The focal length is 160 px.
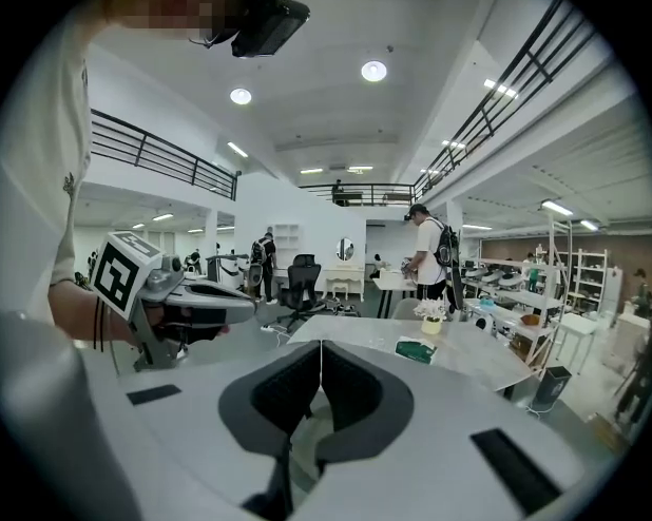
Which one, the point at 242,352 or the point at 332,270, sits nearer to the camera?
the point at 242,352

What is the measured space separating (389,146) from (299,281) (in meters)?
6.916

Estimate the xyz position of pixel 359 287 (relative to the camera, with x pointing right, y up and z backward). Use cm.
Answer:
(83.1, -67.3, -390.6)

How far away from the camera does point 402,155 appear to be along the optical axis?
5.628 meters

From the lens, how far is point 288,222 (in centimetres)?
424.6

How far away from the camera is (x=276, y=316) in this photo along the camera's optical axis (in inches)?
108.96

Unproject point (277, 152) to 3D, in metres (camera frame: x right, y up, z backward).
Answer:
(-2.239, 5.115, -6.519)

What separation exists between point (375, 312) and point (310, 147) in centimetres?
703.5

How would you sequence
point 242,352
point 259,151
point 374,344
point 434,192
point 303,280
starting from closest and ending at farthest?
point 374,344 < point 242,352 < point 303,280 < point 434,192 < point 259,151

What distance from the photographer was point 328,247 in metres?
4.157

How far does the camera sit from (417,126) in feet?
12.326

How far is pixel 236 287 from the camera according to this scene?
3685 millimetres

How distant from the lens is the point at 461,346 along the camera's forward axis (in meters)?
0.622

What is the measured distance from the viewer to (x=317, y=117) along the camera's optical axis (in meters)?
4.483

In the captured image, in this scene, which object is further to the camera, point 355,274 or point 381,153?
point 381,153

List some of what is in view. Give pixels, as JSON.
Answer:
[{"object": "table", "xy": [470, 359]}]

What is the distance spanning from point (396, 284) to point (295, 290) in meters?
1.406

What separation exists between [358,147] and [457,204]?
5.187 meters
